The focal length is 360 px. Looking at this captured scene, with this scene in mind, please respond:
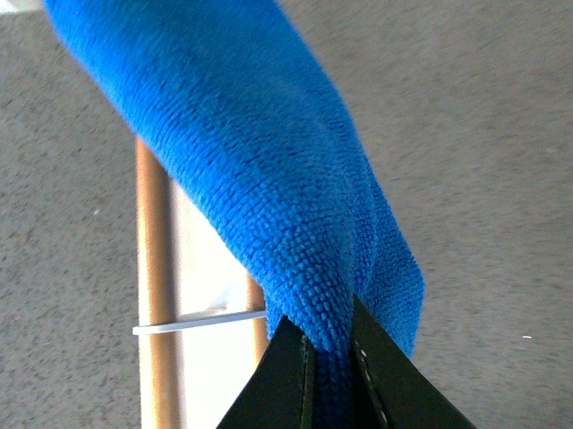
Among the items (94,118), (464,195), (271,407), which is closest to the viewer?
(271,407)

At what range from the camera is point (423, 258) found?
0.280 m

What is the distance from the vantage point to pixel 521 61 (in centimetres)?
31.9

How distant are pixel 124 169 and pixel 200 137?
0.807 ft

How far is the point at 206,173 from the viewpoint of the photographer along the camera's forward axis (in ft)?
0.283

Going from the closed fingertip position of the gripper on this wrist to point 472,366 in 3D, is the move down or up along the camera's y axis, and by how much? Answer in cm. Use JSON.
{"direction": "down", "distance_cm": 8.6}

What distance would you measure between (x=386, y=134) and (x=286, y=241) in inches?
10.10

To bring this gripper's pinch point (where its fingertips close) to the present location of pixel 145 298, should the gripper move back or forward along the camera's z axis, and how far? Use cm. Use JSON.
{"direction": "forward", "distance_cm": 3.9}

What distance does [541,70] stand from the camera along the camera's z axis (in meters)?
0.316

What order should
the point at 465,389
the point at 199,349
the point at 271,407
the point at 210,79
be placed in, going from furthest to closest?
the point at 465,389, the point at 199,349, the point at 210,79, the point at 271,407

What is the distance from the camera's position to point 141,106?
9.4 cm

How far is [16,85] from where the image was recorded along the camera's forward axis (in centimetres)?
32.9

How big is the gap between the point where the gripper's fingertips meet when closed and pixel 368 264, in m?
0.018

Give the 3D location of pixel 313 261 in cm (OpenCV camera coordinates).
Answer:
(0.6, 0.9, 7.8)

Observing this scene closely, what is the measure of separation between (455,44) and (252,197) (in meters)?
0.332

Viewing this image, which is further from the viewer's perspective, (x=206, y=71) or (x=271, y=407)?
(x=206, y=71)

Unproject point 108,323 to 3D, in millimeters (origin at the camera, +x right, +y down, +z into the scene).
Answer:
(-137, 80, 274)

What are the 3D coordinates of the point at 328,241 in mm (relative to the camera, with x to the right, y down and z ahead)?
(9, 5, 81)

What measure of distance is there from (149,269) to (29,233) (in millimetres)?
218

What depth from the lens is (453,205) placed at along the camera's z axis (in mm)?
290

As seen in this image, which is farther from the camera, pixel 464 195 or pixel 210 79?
pixel 464 195

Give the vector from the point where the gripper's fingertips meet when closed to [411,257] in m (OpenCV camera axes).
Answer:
(0.038, -0.007, 0.031)

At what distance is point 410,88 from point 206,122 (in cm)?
27.7

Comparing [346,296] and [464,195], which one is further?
[464,195]

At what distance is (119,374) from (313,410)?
246 mm

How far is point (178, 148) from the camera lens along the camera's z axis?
0.090 m

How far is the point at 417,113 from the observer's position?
310 millimetres
